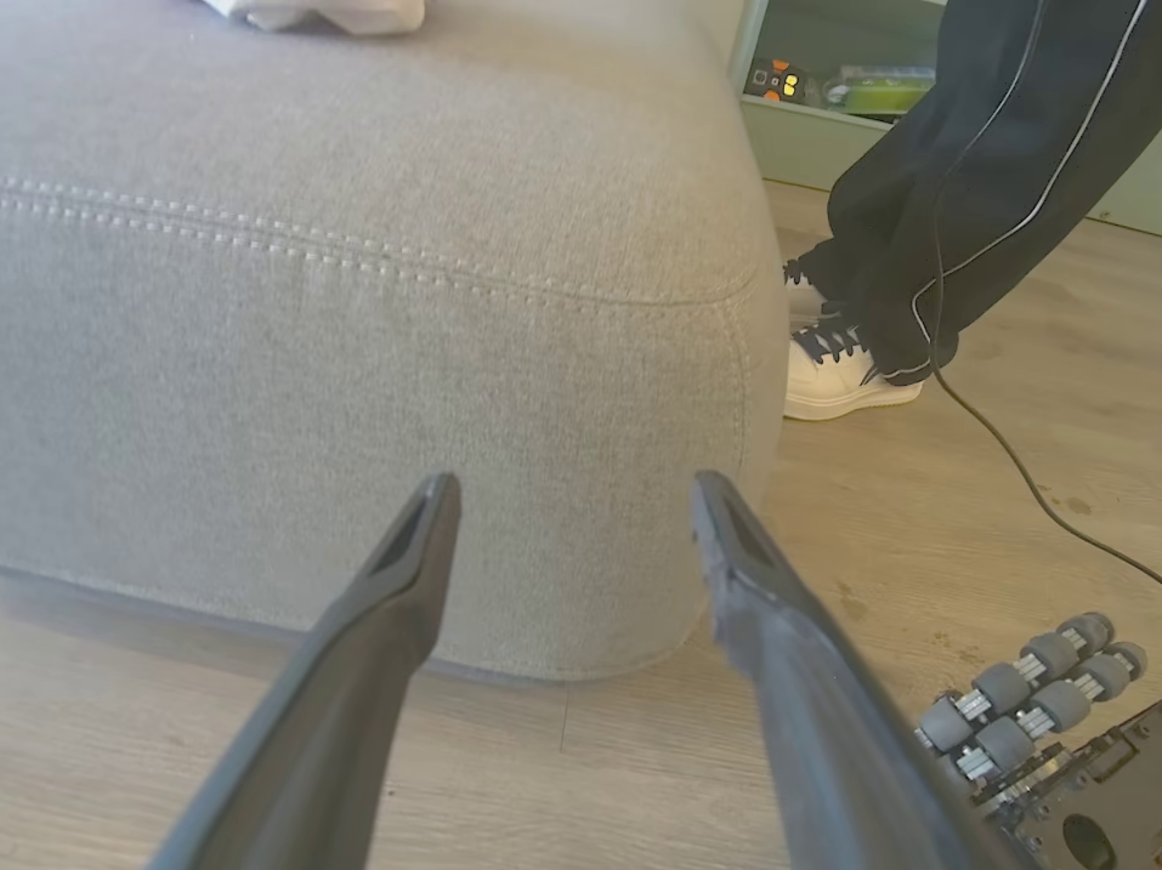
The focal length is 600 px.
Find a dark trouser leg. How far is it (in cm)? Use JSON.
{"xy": [1122, 58], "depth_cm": 46.5}
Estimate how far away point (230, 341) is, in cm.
21.9
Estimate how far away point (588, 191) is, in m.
0.239
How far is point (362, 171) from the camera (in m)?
0.224
